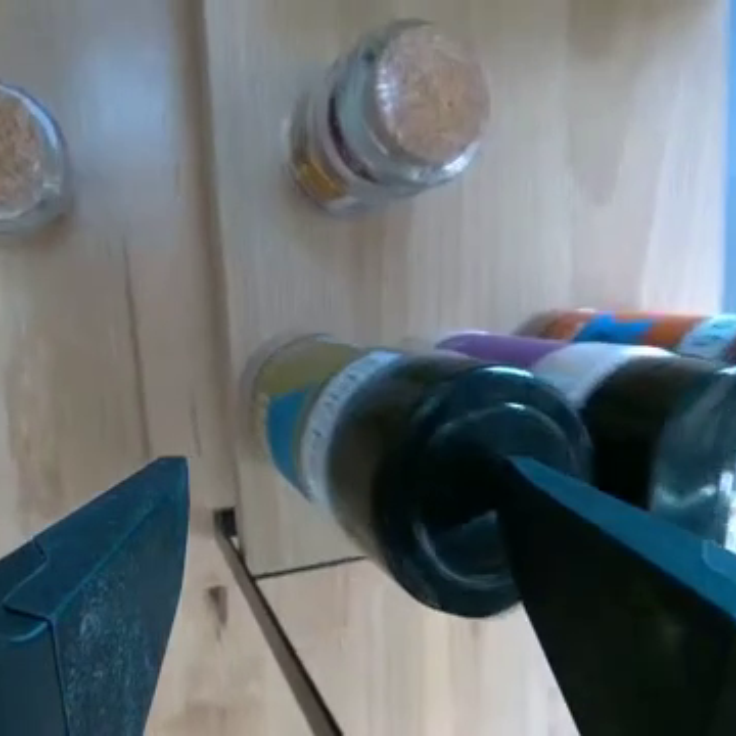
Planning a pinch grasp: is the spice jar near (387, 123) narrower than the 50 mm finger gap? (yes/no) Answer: Yes
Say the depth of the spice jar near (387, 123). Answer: It's 147 mm away.
